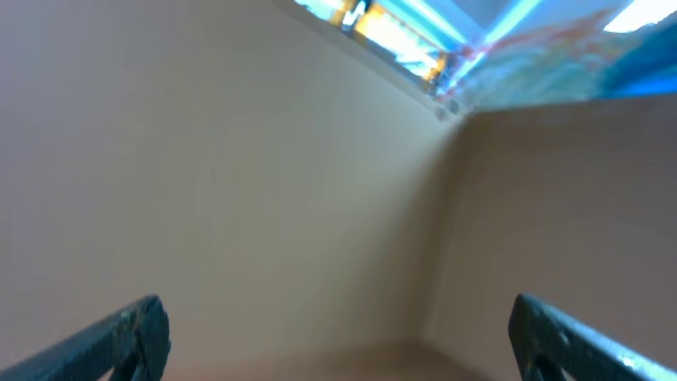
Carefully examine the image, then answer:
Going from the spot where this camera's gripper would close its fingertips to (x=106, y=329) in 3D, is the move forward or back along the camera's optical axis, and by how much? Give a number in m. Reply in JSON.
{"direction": "back", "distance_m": 0.023}

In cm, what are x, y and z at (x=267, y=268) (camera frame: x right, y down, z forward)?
(-15.1, 16.0, 71.8)

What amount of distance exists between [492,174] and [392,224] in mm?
316

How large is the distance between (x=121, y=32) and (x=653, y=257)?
3.270 ft

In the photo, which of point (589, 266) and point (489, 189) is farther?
point (489, 189)

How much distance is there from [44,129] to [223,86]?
0.266 meters

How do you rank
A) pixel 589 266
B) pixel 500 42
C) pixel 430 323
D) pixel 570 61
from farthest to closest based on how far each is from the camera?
pixel 500 42 > pixel 570 61 > pixel 430 323 > pixel 589 266

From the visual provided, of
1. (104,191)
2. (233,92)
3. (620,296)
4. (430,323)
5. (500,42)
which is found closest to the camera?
(104,191)

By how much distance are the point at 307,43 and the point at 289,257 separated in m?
0.451

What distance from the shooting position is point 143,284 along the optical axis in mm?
575

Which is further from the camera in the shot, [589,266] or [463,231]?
[463,231]

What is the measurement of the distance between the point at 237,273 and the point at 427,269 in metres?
0.612

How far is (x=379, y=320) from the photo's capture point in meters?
0.952

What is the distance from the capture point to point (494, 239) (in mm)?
924

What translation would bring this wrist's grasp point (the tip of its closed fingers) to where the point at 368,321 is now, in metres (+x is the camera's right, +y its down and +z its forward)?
(0.081, 0.317, 0.834)

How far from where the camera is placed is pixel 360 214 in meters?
0.854

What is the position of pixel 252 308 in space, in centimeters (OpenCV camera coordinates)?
(-18.0, 24.2, 70.9)

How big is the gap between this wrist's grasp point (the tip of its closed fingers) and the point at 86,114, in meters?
0.564

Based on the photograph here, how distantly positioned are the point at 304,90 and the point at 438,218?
58.9cm

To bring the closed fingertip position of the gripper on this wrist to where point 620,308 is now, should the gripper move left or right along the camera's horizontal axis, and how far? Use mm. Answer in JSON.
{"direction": "right", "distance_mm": 549}

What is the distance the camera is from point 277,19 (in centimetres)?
65.7

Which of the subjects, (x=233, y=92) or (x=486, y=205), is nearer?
(x=233, y=92)

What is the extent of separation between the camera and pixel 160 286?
1.941 ft

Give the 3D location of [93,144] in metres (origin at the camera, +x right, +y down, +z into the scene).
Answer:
(-0.366, -0.070, 0.507)

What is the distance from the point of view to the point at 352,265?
86.2 centimetres

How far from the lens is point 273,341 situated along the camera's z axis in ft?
2.475

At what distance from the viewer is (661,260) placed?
63.1 cm
